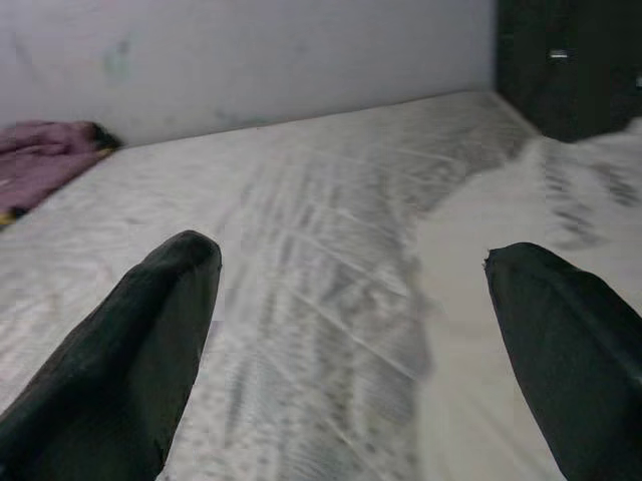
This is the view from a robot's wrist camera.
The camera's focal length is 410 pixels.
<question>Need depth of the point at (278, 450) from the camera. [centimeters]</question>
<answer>approximately 40.2 cm</answer>
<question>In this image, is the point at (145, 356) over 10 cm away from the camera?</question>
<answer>no</answer>
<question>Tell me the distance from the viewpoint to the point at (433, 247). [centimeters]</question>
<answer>approximately 48.2 cm</answer>
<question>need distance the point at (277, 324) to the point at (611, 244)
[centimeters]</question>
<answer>approximately 38.8 cm</answer>
